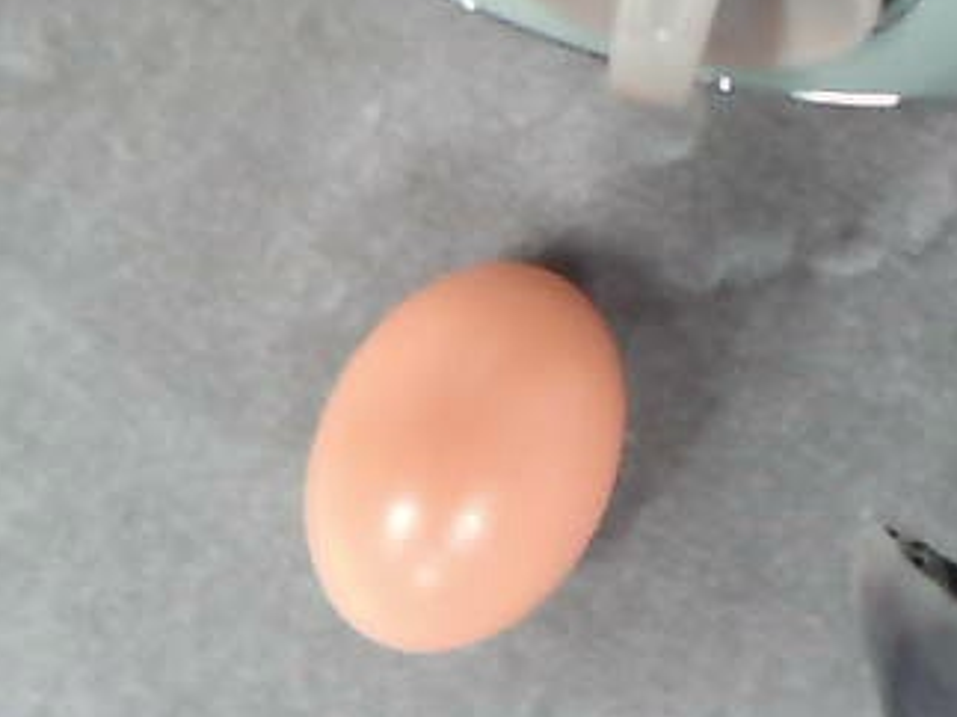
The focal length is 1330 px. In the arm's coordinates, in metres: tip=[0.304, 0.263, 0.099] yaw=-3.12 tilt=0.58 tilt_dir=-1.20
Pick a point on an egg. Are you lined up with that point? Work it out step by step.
Egg: at (466, 460)
Spot straight below the gripper: (499, 550)
Gap right in the image ≈ -0.005 m
Gap up in the image ≈ 0.012 m
Image right, in the arm's axes = (cos(yaw), sin(yaw)) = (cos(-3.12), sin(-3.12)) = (-1.000, -0.022)
Image up, in the arm's axes = (-sin(yaw), cos(yaw)) = (0.022, -1.000)
Move = gap right × image right + gap up × image up = -0.005 × (-1.000, -0.022) + 0.012 × (0.022, -1.000) = (0.005, -0.012) m
Target = tip + move = (0.304, 0.263) + (0.005, -0.012) = (0.309, 0.251) m
Distance to move = √(0.005² + (-0.012)²) = 0.013 m
Lined up (within 0.02 m)? 0.013 < 0.02, so yes
